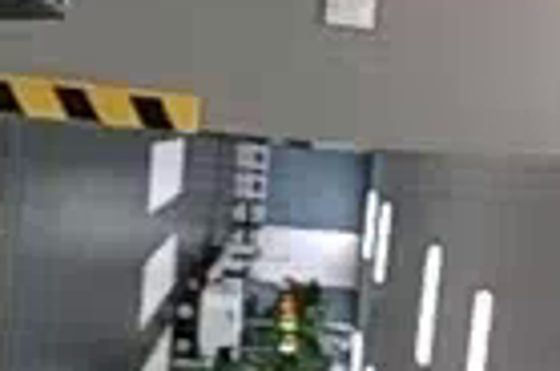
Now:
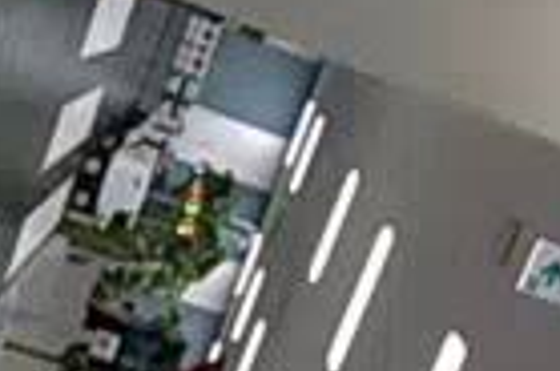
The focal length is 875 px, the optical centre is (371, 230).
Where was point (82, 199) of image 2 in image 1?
[184, 345]
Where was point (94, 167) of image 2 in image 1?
[187, 311]
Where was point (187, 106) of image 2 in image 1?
[257, 229]
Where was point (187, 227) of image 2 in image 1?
[288, 344]
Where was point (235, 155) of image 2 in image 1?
[315, 262]
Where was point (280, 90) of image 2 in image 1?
[340, 190]
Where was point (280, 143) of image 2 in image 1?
[353, 239]
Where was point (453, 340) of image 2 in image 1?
out of view
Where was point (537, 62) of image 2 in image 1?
out of view
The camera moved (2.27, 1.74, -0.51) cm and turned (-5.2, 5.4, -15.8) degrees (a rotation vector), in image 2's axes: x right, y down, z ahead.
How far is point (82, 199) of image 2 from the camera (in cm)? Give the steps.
Same point in image 1: (184, 345)
Lens distortion: small
Corrected for the turn = (184, 345) rotated by (5.2, -5.4, 15.8) degrees = (84, 200)
Shift in x = 84 − 82 = 2 px, too small to triangulate
Depth by eye ≈ 864.6 cm
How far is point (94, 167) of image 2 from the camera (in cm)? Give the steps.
Same point in image 1: (187, 311)
Lens distortion: small
Corrected for the turn = (187, 311) rotated by (5.2, -5.4, 15.8) degrees = (96, 167)
Shift in x = 96 − 94 = 2 px, too small to triangulate
Depth by eye ≈ 870.1 cm
